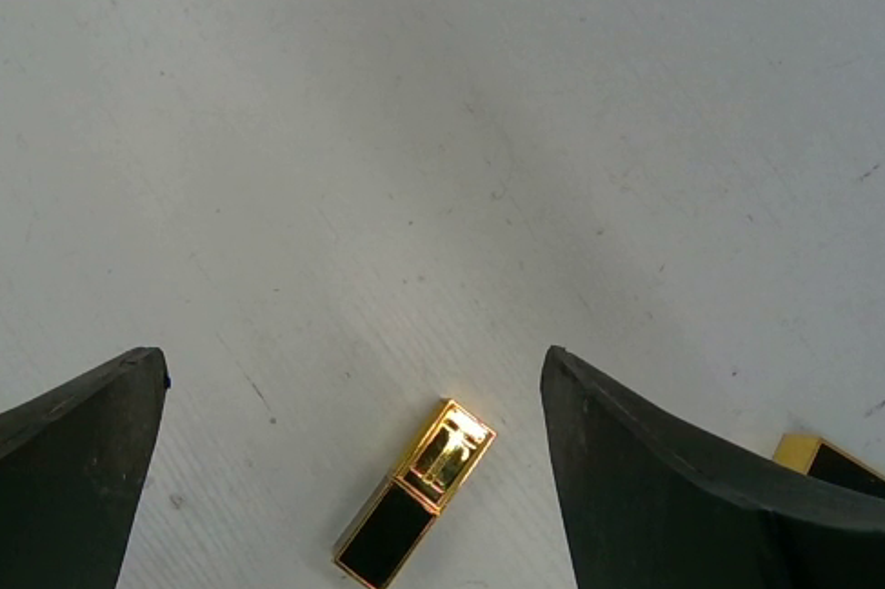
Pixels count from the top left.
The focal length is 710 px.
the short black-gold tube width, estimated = 2 centimetres
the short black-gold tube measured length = 7 centimetres
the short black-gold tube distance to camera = 26 centimetres
